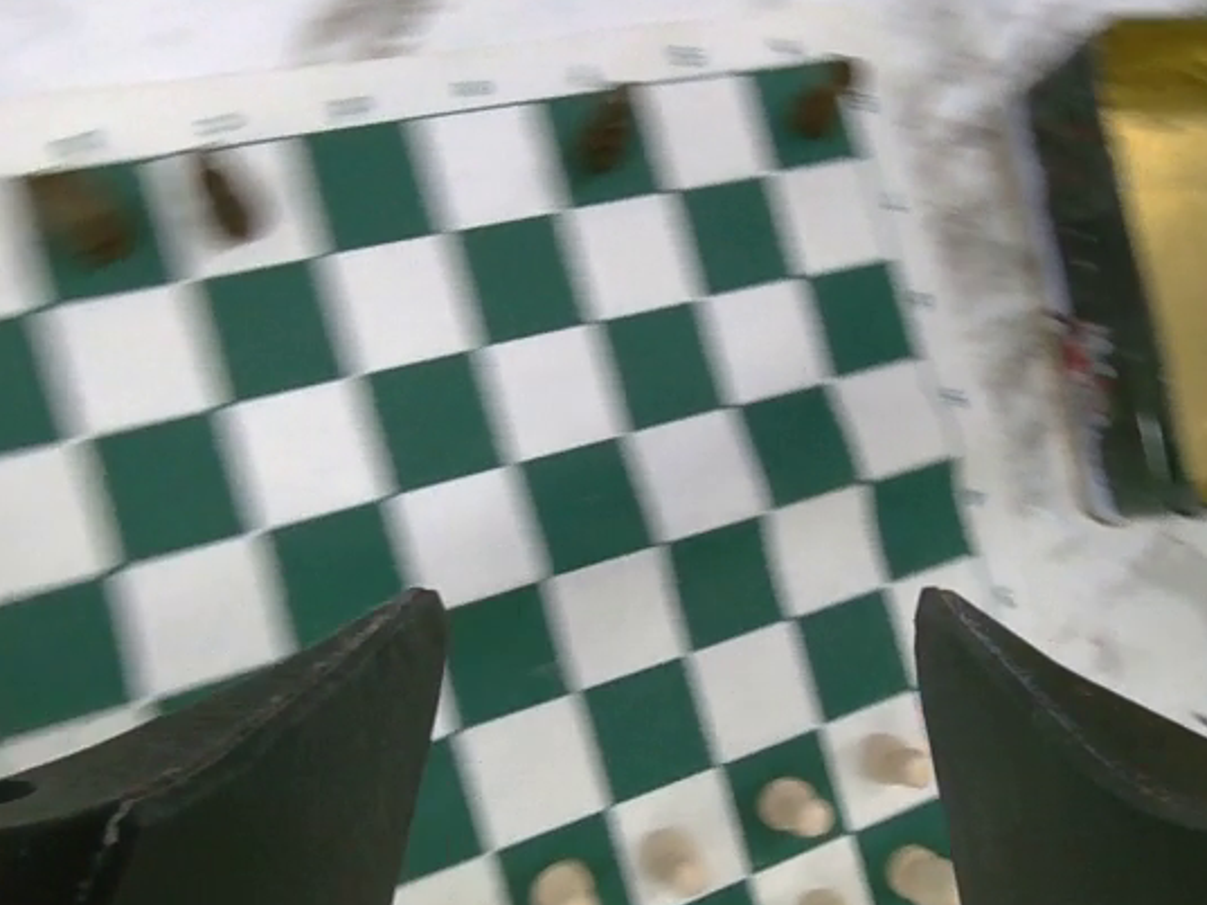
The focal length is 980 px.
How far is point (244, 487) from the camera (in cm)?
27.4
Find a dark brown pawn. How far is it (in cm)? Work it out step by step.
Position in the image: (75, 210)
Edge pixels: (37, 173), (121, 258)
Size in the image = sqrt((121 - 37)^2 + (258 - 173)^2) = 120 px
Physical size: about 3.2 cm
Depth = focal length * physical size / size in the image = 980 * 3.2 / 120 = 26.1 cm
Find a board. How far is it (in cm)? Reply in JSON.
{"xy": [546, 390], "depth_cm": 30.3}
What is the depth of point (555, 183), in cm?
31.1
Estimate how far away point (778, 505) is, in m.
0.324
